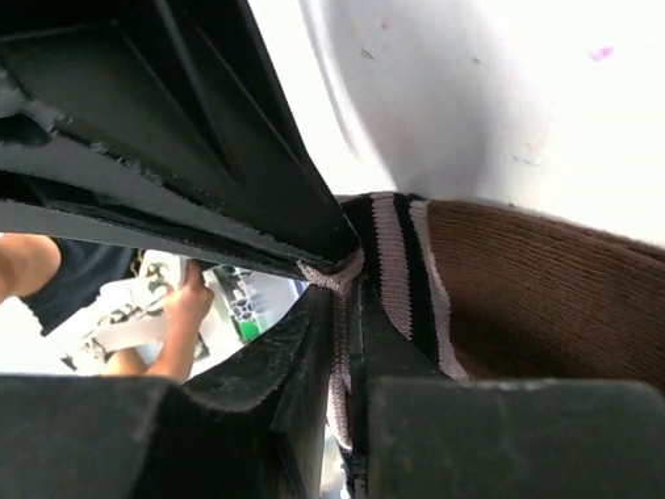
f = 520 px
range to the point at (224, 461) ... 5.6 centimetres
range to the brown sock at (561, 306) ... 9.8 centimetres
camera-nearest of the point at (239, 112) and the point at (120, 268) ... the point at (239, 112)
farther item, the point at (184, 7) vs the point at (489, 143) ... the point at (184, 7)
sensor-to-point at (243, 187) distance ... 12.0 centimetres
the point at (243, 187) → the point at (120, 268) length ... 109.1 centimetres
the brown sock at (561, 306) to the point at (489, 143) straight line ... 3.5 centimetres
the point at (83, 45) range from camera ... 10.5 centimetres
